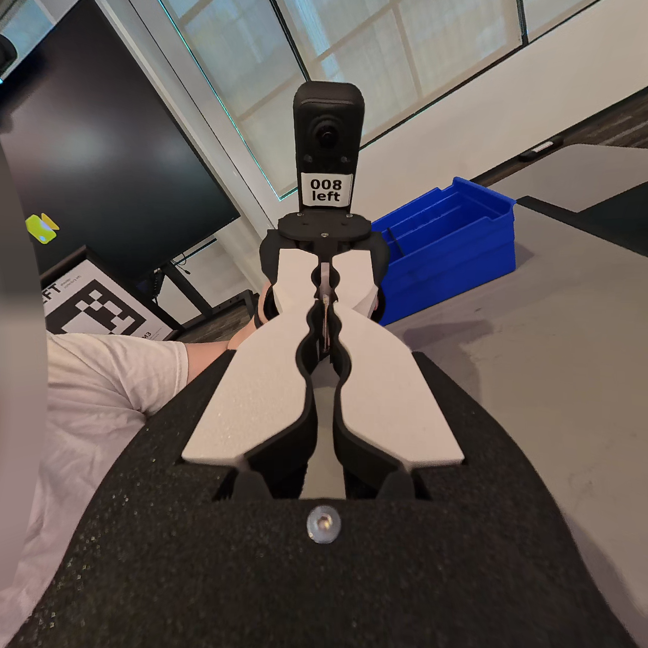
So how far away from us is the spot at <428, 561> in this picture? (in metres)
about 0.044 metres
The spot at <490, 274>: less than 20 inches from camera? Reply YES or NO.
YES
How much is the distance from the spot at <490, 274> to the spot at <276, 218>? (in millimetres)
about 2698 millimetres
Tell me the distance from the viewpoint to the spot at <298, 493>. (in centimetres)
about 31.2 centimetres
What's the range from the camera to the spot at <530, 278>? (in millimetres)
about 382 millimetres
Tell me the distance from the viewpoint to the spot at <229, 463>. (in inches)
about 2.4 inches
